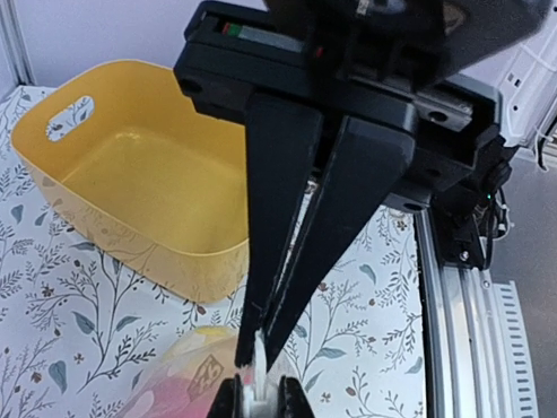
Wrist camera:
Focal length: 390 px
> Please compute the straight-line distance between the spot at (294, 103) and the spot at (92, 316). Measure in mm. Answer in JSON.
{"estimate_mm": 349}
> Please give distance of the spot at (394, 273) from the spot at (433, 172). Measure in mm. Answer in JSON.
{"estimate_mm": 327}
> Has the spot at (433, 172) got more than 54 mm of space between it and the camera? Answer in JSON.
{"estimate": true}
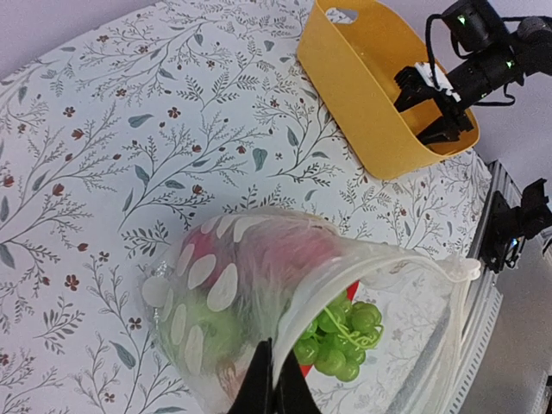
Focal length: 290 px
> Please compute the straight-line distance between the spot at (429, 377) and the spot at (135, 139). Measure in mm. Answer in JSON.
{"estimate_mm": 515}
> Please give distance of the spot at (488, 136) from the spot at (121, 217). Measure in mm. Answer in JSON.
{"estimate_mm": 782}
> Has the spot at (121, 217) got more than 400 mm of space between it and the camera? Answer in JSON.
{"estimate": false}
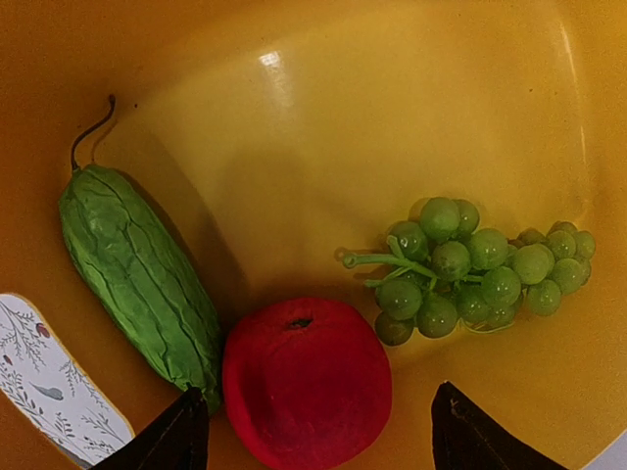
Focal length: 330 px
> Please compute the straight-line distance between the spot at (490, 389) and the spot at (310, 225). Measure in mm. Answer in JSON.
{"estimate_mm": 122}
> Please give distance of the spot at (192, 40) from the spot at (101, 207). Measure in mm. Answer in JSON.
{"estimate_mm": 71}
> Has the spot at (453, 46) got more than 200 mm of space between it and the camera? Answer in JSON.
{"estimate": false}
